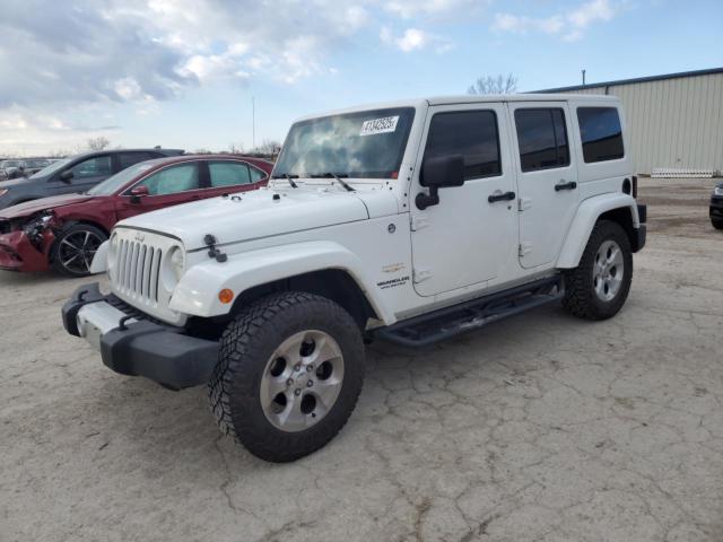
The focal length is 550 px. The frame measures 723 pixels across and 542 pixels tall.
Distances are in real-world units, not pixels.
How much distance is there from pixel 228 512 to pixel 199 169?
243 inches

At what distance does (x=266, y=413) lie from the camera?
2.74m

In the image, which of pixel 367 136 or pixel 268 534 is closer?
pixel 268 534

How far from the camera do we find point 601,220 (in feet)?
15.9

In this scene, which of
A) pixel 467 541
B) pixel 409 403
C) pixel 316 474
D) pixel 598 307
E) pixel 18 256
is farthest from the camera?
pixel 18 256

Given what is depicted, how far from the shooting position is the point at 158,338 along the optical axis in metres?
2.69

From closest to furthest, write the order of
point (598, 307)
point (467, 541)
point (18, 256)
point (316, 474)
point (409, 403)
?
point (467, 541) → point (316, 474) → point (409, 403) → point (598, 307) → point (18, 256)

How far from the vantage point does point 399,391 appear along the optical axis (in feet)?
12.3

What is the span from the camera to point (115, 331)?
9.23 feet

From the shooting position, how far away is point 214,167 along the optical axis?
26.3 ft

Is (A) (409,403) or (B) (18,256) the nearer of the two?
(A) (409,403)

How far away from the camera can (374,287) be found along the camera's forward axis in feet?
10.5

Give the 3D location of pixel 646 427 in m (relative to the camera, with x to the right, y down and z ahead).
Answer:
(1.61, 0.88, 3.12)

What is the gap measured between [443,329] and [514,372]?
2.24 feet

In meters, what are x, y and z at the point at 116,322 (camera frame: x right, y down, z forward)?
(-1.34, 0.28, 3.01)

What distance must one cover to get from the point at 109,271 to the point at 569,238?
349 cm

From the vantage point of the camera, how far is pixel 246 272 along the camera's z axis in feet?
8.67

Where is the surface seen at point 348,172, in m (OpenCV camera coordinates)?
(-0.09, -0.66, 3.71)

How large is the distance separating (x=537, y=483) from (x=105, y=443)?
2391mm

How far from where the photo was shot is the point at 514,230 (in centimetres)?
404

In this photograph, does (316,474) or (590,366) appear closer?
(316,474)

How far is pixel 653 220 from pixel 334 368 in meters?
10.7

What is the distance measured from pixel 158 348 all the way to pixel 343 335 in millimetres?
942
